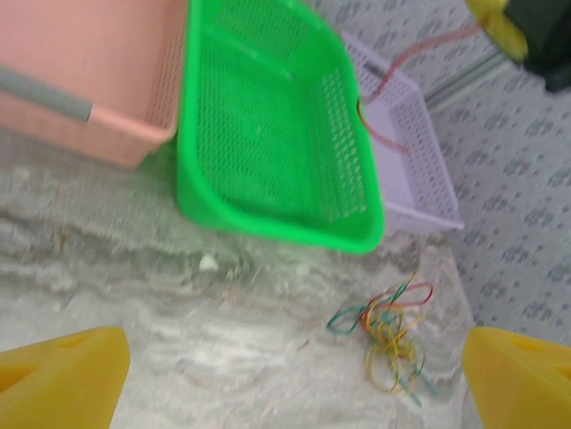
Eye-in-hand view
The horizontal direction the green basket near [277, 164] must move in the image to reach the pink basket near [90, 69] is left.
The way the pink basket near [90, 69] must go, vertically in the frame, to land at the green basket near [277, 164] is down.
